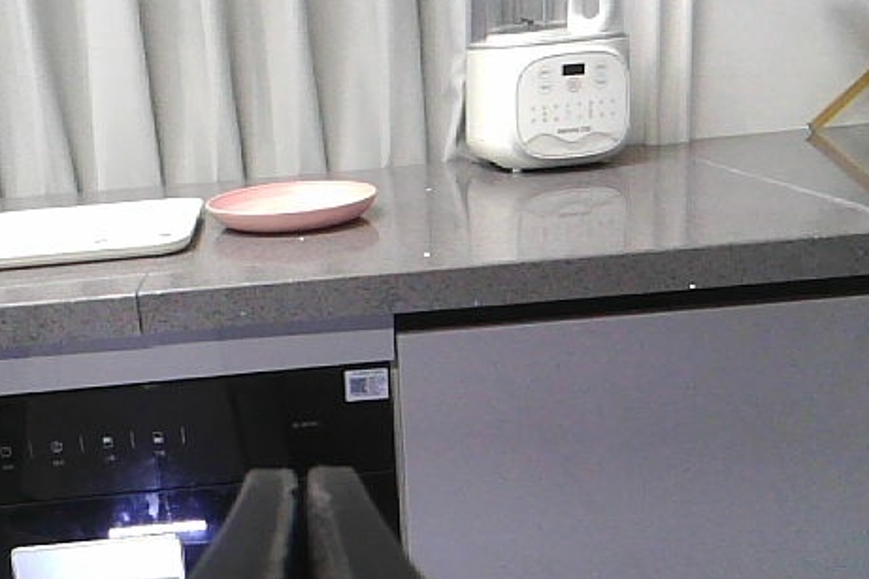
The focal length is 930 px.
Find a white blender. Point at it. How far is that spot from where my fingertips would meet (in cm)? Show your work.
Where the fingertips would meet: pixel (303, 539), depth ≈ 12.0 cm
White blender: pixel (549, 51), depth ≈ 120.8 cm
Ahead = object depth − fingertip depth = 120.8 − 12.0 = 108.8 cm
Right of the fingertips ≈ 31.8 cm
Down from the fingertips ≈ -35.8 cm
Total distance = √(ahead² + right² + down²) = √(108.8² + 31.8² + (-35.8)²) = 118.9 cm
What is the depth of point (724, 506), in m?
0.92
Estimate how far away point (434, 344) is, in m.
0.86
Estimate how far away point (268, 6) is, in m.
1.40
